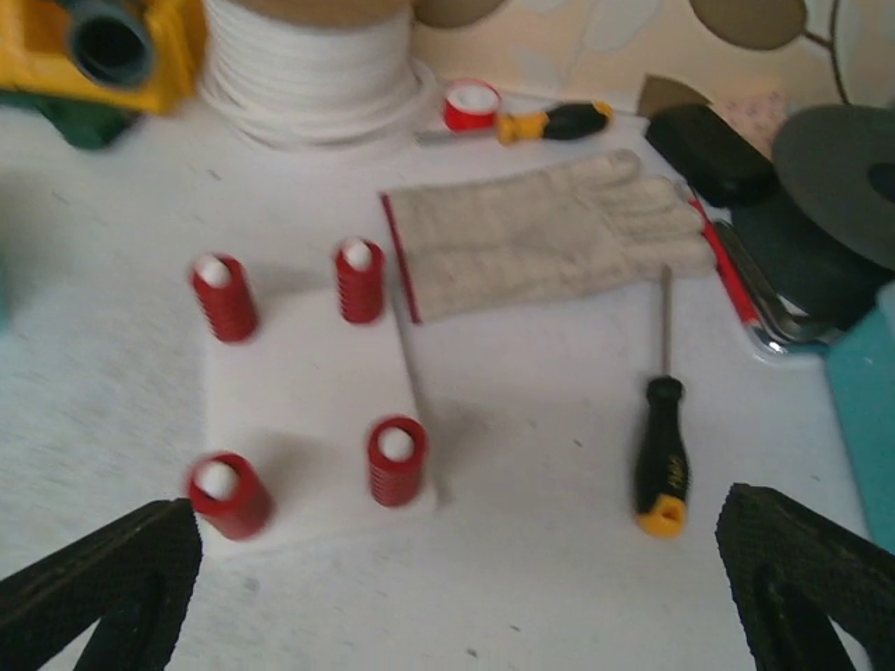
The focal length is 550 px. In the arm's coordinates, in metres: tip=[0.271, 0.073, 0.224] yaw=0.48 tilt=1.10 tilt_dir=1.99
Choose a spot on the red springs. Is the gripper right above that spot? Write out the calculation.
Red springs: pixel (396, 462)
Where the gripper would land: (406, 649)
Gap right in the image ≈ -0.011 m
Gap up in the image ≈ 0.069 m
Image right, in the arm's axes = (cos(yaw), sin(yaw)) = (cos(0.48), sin(0.48)) = (0.887, 0.462)
Image up, in the arm's axes = (-sin(yaw), cos(yaw)) = (-0.462, 0.887)
Move = gap right × image right + gap up × image up = -0.011 × (0.887, 0.462) + 0.069 × (-0.462, 0.887) = (-0.042, 0.056) m
New position = tip + move = (0.271, 0.073) + (-0.042, 0.056) = (0.229, 0.129) m
Distance to move = √((-0.042)² + 0.056²) = 0.070 m
Lined up (within 0.02 m)? 0.070 ≥ 0.02, so no
